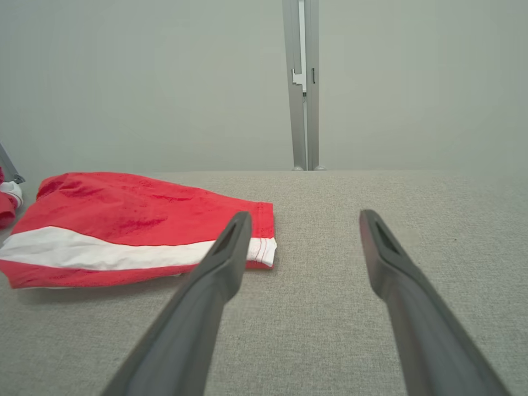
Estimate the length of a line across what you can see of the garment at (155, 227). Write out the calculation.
True size ≈ 26.0 cm
Edge pixels: (12, 230), (273, 226)
Size in pixels = √((273 - 12)² + (230 - 226)²) = 261 px
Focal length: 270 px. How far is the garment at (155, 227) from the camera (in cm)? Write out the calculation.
Distance = focal length × true size / size in pixels = 270 × 26.0 / 261 = 26.9 cm
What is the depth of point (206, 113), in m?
0.752
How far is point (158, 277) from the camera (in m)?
0.250
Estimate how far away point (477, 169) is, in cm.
75.5
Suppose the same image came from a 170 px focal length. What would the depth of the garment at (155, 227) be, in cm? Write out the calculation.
Distance = focal length × true size / size in pixels = 170 × 26.0 / 261 = 16.9 cm
